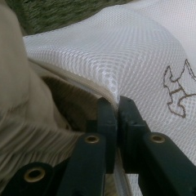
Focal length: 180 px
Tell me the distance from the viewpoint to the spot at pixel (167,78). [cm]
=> 15.6 cm.
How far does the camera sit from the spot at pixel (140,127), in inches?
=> 2.9 in.
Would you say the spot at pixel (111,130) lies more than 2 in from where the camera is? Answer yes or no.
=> Yes.
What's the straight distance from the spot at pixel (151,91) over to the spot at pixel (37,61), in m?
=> 0.094 m.
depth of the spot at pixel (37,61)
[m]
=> 0.142 m.
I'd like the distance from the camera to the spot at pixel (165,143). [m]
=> 0.066 m.
